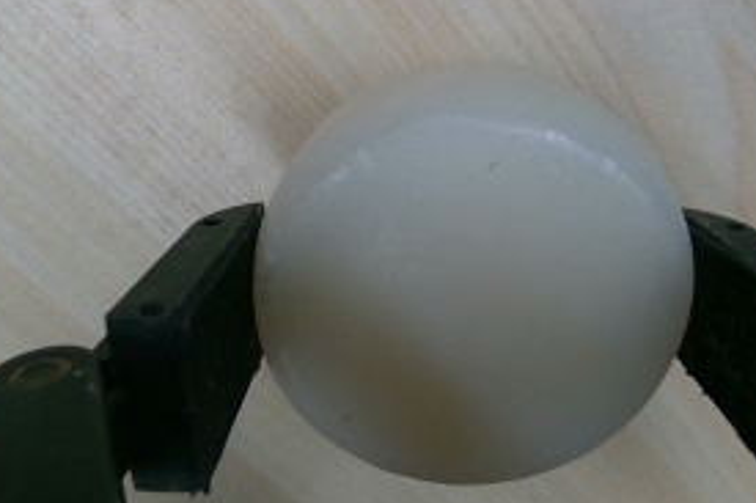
Input: What width must the gripper clear to close on the rounded white soap bar at 474,267?
Output: 6.0 centimetres
